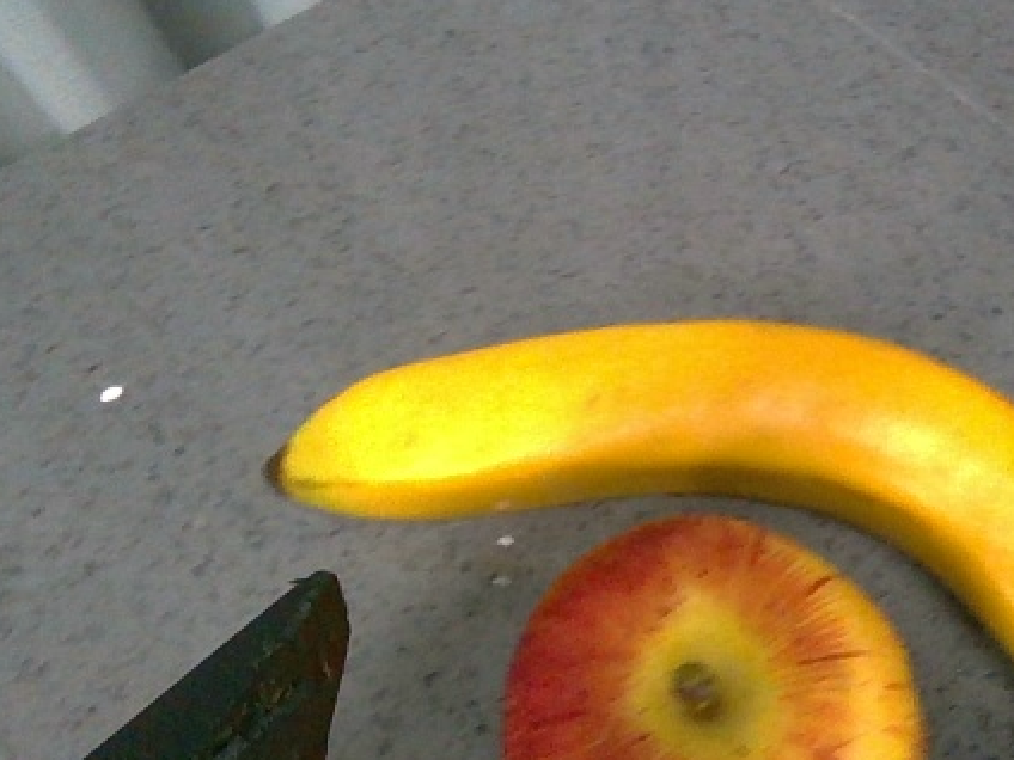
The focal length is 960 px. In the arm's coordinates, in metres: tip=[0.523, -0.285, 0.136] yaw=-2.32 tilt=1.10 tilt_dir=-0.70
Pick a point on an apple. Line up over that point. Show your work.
Apple: pixel (709, 730)
Spot straight below the gripper: (725, 698)
Offset right in the picture: about -0.003 m
Offset up in the picture: about -0.004 m
Picture right, in the arm's axes = (cos(yaw), sin(yaw)) = (cos(-2.32), sin(-2.32)) = (-0.681, -0.732)
Picture up, in the arm's axes = (-sin(yaw), cos(yaw)) = (0.732, -0.681)
Move = offset right * picture right + offset up * picture up = -0.003 * (-0.681, -0.732) + (-0.004) * (0.732, -0.681) = (-0.001, 0.005) m
Goal = tip + move = (0.523, -0.285) + (-0.001, 0.005) = (0.522, -0.280) m
Distance to move = sqrt((-0.001)^2 + 0.005^2) = 0.005 m
Lined up before moving (within 0.02 m)? 0.005 < 0.02, so yes
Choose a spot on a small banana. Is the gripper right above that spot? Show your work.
Small banana: pixel (764, 428)
Spot straight below the gripper: (725, 698)
Offset right in the picture: about 0.010 m
Offset up in the picture: about 0.060 m
Picture right, in the arm's axes = (cos(yaw), sin(yaw)) = (cos(-2.32), sin(-2.32)) = (-0.681, -0.732)
Picture up, in the arm's axes = (-sin(yaw), cos(yaw)) = (0.732, -0.681)
Move = offset right * picture right + offset up * picture up = 0.010 * (-0.681, -0.732) + 0.060 * (0.732, -0.681) = (0.037, -0.048) m
Goal = tip + move = (0.523, -0.285) + (0.037, -0.048) = (0.560, -0.333) m
Distance to move = sqrt(0.037^2 + (-0.048)^2) = 0.061 m
Lined up (within 0.02 m)? 0.061 >= 0.02, so no
